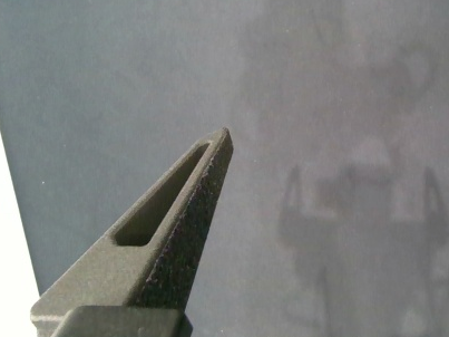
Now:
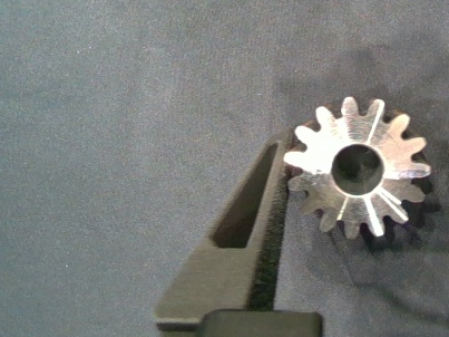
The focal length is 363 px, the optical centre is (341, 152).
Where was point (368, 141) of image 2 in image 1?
out of view
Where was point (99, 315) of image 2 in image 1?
[343, 0]
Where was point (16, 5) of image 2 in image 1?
out of view
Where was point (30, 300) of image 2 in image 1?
out of view
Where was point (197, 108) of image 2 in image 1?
out of view
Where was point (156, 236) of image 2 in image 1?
out of view
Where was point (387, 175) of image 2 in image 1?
out of view
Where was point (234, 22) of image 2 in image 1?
out of view
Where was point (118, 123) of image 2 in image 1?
out of view
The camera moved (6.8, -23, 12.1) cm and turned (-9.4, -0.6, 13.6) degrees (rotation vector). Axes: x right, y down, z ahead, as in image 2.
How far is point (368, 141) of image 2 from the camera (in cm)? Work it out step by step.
Match in image 1: out of view, so can't triangulate
Depth: about 10.7 cm
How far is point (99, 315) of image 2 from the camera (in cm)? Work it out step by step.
Match in image 1: (343, 0)
Lens distortion: small
Corrected for the turn = (343, 0) rotated by (9.4, 0.6, -13.6) degrees = (301, -71)
Disparity in y = -71 - 315 = -386 px
Pixels from centre = -71 - 152 = -223 px
Depth = (focal length * move down - pixels from centre * move ahead) / disparity = (363 * (-23) - (-223) * 12.1) / (-386) = (-8349 - (-2698.3)) / (-386) = -5650.7 / (-386) = 14.6 cm
